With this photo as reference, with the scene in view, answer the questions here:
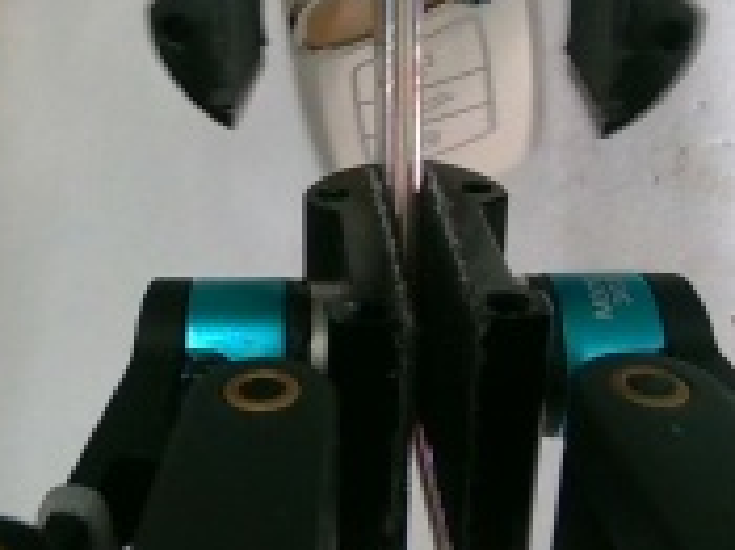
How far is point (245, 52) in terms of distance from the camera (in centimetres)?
10.5

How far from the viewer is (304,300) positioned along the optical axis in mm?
78

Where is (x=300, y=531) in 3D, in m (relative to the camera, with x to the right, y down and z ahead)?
(-0.004, 0.015, 0.054)

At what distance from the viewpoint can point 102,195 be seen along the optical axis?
217 mm

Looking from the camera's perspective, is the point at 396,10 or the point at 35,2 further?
the point at 35,2

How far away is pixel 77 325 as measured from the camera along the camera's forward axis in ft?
0.686

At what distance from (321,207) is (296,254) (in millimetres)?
130

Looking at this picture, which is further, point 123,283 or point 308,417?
point 123,283

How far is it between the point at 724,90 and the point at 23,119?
0.584ft

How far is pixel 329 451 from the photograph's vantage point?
0.201 ft

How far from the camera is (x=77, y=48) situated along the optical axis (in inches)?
8.86

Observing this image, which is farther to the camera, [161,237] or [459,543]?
[161,237]

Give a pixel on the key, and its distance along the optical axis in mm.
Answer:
[392, 102], 91 mm

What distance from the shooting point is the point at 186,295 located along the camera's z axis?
0.077m

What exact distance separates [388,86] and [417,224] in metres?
0.014

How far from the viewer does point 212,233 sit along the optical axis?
21.7cm

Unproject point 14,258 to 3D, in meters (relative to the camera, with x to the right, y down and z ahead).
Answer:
(-0.084, -0.004, 0.211)

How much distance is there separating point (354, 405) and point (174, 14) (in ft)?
0.161
